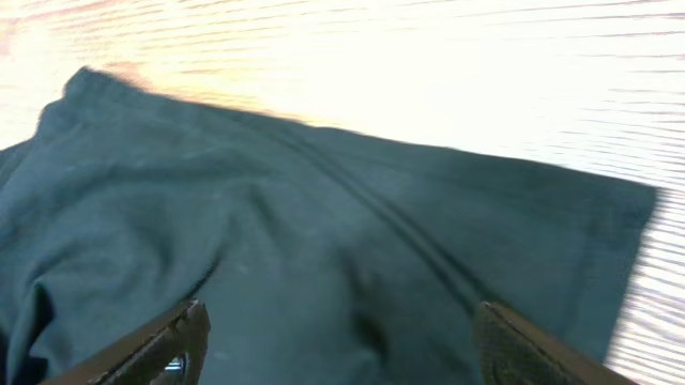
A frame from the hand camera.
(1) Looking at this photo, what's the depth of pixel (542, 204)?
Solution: From the look of it, pixel (542, 204) is 0.162 meters from the camera.
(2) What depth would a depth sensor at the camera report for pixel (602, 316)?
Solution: The distance from the camera to pixel (602, 316) comes out to 0.150 meters.
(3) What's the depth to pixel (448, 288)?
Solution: The camera depth at pixel (448, 288) is 0.171 meters.
